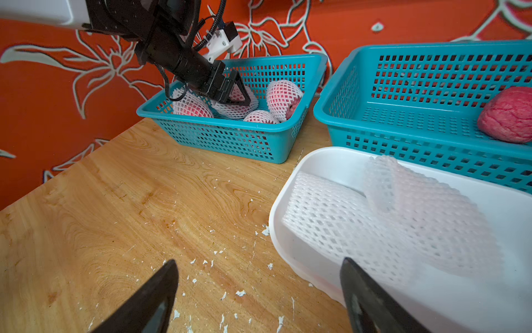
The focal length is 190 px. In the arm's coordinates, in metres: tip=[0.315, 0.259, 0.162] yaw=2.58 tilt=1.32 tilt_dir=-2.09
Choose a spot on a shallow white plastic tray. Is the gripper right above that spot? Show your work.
Shallow white plastic tray: at (455, 304)
Spot straight below the gripper: (287, 329)
Error right in the image ≈ 0.162 m
Error up in the image ≈ 0.013 m
Image right, in the arm's axes = (cos(yaw), sin(yaw)) = (cos(2.58), sin(2.58)) = (-0.846, 0.533)
Image up, in the arm's axes = (-sin(yaw), cos(yaw)) = (-0.533, -0.846)
Move = error right × image right + error up × image up = 0.162 × (-0.846, 0.533) + 0.013 × (-0.533, -0.846) = (-0.144, 0.075) m
Target = tip + move = (0.315, 0.259) + (-0.144, 0.075) = (0.171, 0.334) m
Length of the move = √((-0.144)² + 0.075²) = 0.162 m
Lined up (within 0.02 m)? 0.162 ≥ 0.02, so no
